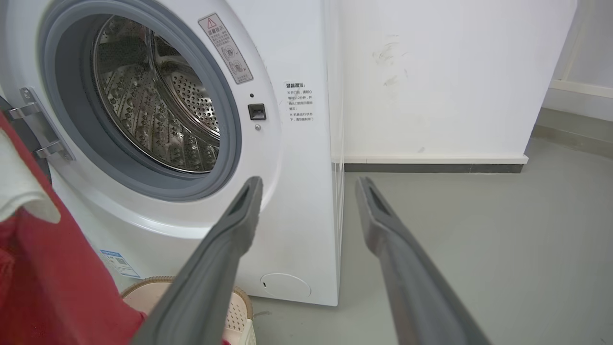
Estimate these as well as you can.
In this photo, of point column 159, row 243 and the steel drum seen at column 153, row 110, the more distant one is the steel drum seen at column 153, row 110.
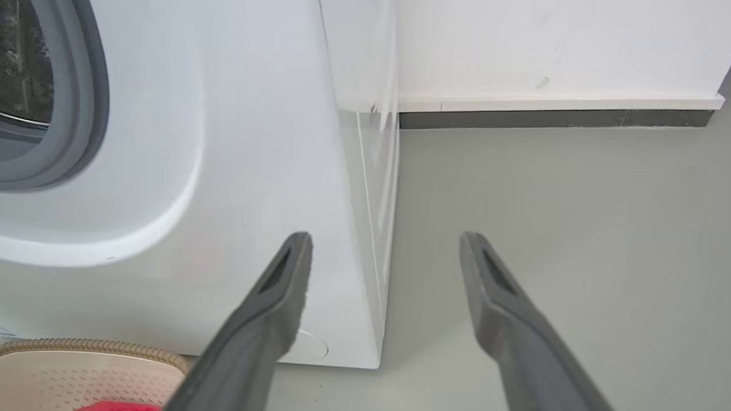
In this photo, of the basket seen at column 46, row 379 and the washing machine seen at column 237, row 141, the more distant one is the basket.
